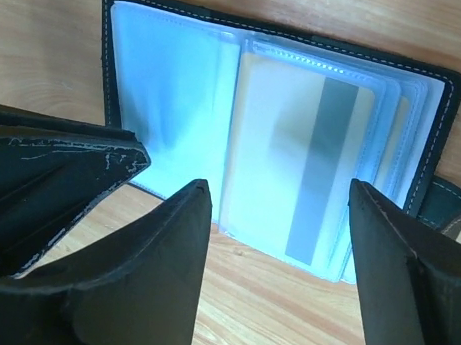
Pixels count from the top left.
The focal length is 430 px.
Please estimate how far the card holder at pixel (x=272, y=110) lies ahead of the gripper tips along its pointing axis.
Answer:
3.9 cm
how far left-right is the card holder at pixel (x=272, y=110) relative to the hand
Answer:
0.3 cm right
